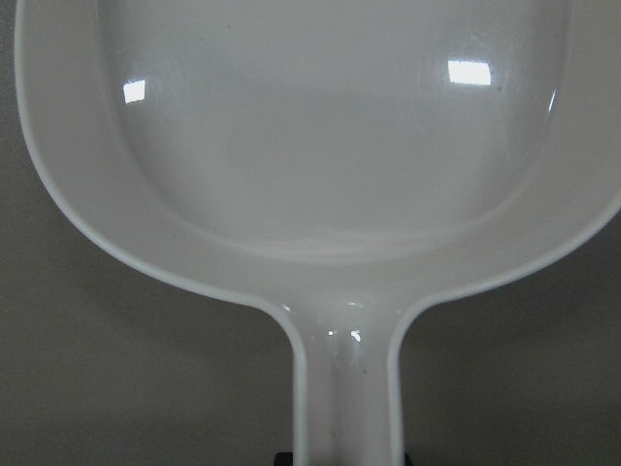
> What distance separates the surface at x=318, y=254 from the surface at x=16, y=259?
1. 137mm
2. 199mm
1
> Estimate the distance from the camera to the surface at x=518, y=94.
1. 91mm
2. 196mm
2
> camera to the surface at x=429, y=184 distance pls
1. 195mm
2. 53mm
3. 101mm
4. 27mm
1
